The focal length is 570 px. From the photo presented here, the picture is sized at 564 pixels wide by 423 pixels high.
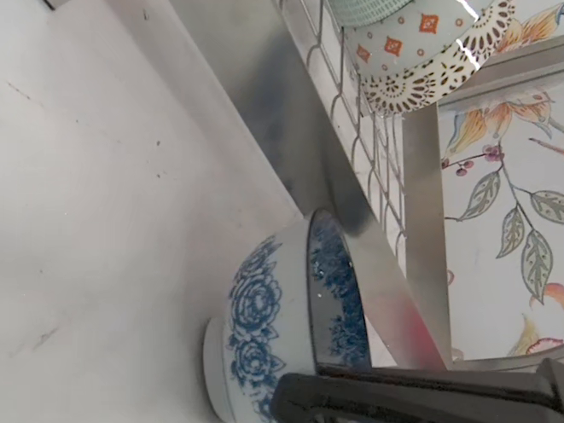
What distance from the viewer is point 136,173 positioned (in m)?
0.23

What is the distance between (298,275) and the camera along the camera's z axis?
0.21 m

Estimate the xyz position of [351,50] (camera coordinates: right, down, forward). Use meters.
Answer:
(0.039, -0.096, 0.421)

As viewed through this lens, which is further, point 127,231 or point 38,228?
point 127,231

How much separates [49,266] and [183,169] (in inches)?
4.08

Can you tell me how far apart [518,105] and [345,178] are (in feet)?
2.39

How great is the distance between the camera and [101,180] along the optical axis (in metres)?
0.20

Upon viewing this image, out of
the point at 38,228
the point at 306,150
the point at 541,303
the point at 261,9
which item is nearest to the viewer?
the point at 38,228

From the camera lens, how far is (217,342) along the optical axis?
0.25 m

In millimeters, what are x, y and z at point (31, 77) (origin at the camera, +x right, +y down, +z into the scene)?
(-81, -41, 180)

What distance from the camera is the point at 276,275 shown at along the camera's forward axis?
8.55 inches

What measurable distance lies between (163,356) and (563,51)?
2.654 ft

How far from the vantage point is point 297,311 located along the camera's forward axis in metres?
0.20

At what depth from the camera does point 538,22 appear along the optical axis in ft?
2.85

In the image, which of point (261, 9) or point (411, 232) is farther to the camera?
point (411, 232)

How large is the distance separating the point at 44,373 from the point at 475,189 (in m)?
0.81

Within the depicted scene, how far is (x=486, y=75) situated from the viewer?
91.8 cm

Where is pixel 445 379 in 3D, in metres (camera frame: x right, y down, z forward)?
(0.050, 0.051, 0.195)

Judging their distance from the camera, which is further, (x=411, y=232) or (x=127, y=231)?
(x=411, y=232)

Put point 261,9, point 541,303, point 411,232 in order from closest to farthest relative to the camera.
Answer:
point 261,9 < point 411,232 < point 541,303

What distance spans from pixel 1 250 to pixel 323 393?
4.35 inches

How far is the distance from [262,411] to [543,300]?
2.303 ft

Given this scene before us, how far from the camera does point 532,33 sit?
0.88m
